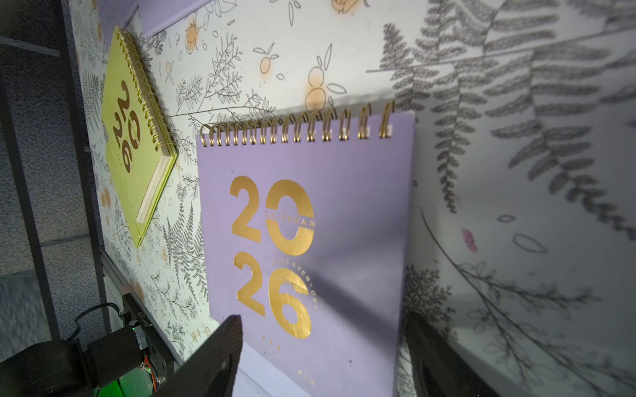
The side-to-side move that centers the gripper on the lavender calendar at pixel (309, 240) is 7 mm to the left.
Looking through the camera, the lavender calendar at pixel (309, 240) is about 111 mm away.
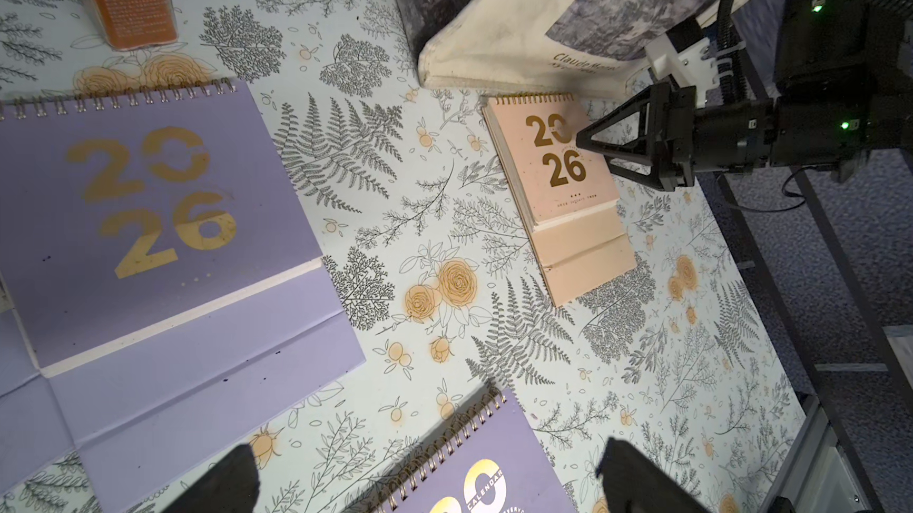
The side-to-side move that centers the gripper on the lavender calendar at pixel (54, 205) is 203 mm to the left.
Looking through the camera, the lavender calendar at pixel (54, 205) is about 193 mm away.
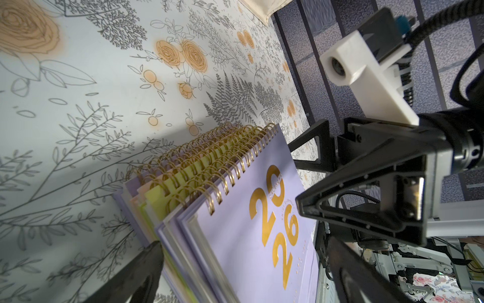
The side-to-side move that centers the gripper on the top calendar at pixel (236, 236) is 5 mm to the left.
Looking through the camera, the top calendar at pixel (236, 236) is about 105 mm away.
